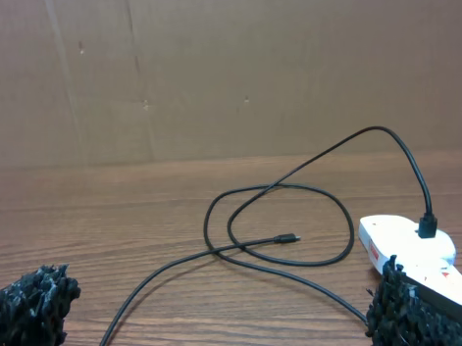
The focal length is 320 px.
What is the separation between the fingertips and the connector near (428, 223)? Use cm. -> ~26.9 cm
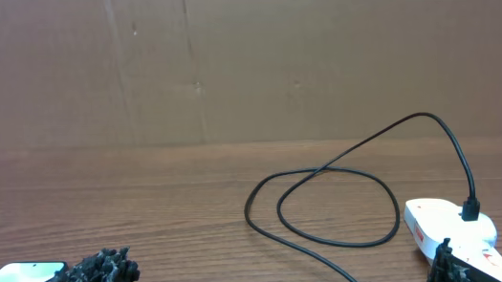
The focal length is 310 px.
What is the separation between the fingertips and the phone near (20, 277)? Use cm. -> ~37.1 cm
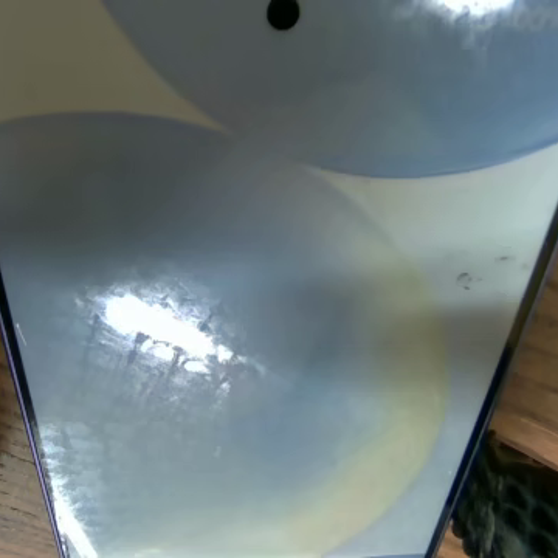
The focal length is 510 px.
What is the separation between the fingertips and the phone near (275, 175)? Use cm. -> ~5.7 cm
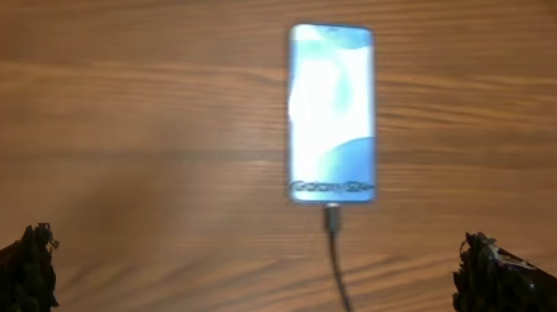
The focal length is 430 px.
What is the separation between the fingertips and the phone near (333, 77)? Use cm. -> ~30.1 cm
